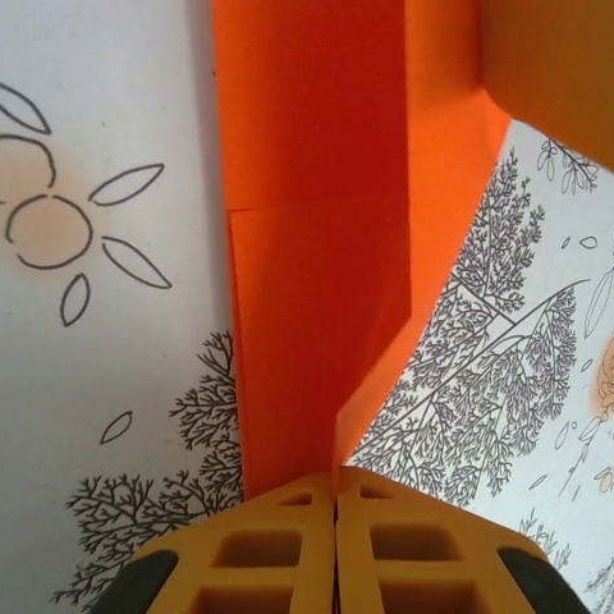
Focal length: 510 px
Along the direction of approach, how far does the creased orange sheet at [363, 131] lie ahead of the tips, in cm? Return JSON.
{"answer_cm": 1.1}
